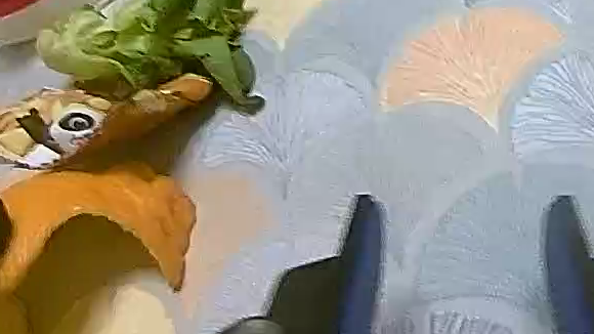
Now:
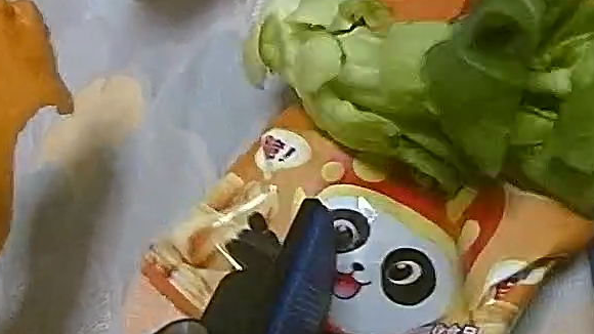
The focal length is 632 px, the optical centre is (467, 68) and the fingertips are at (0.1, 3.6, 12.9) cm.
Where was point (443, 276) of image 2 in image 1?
[97, 122]
